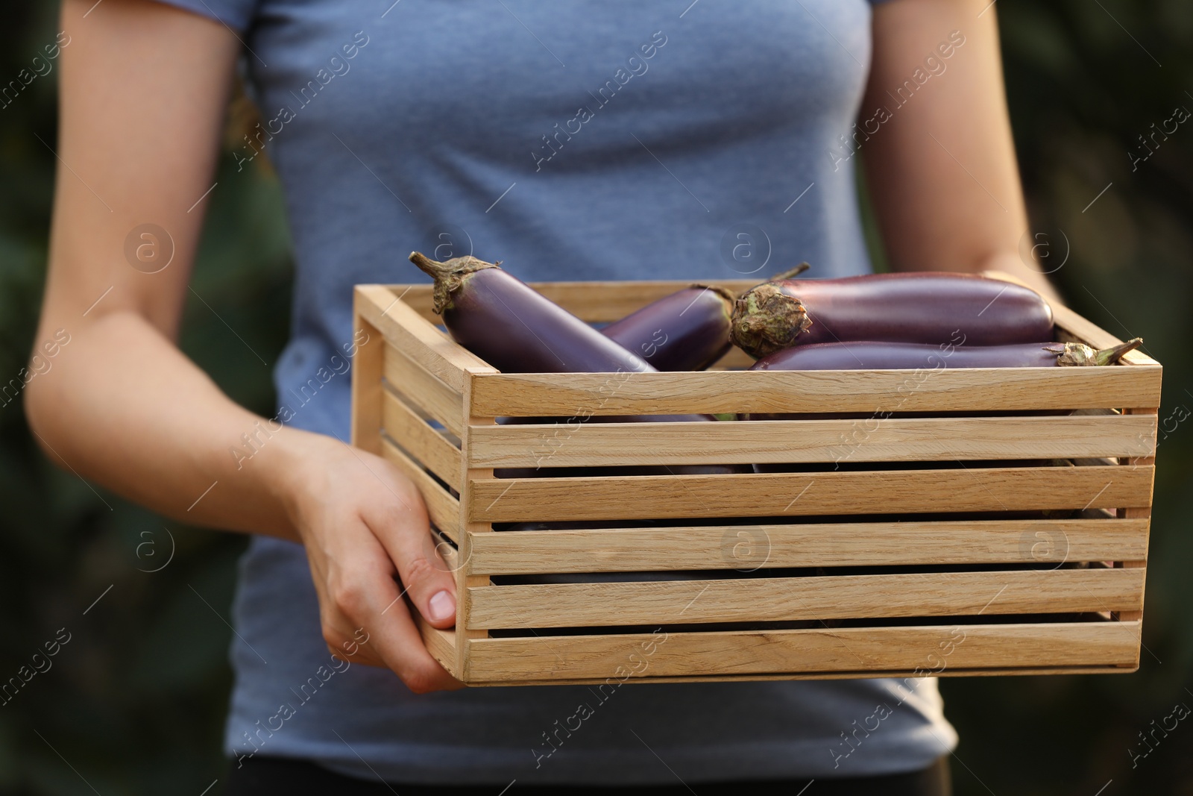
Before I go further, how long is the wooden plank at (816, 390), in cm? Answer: 32.5
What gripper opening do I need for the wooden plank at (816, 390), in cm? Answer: 1.8
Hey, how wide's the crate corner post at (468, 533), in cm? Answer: 1.5
